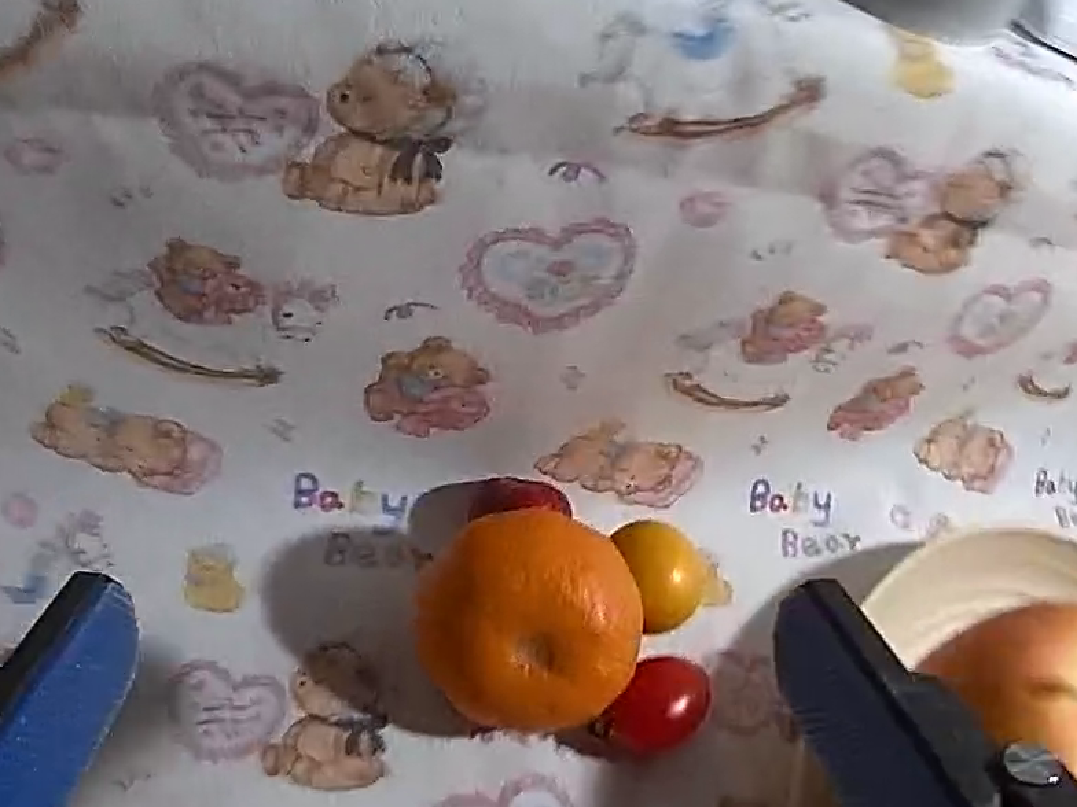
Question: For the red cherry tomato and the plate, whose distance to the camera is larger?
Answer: plate

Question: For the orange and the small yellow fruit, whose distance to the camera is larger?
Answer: small yellow fruit

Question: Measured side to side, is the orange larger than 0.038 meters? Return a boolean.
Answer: True

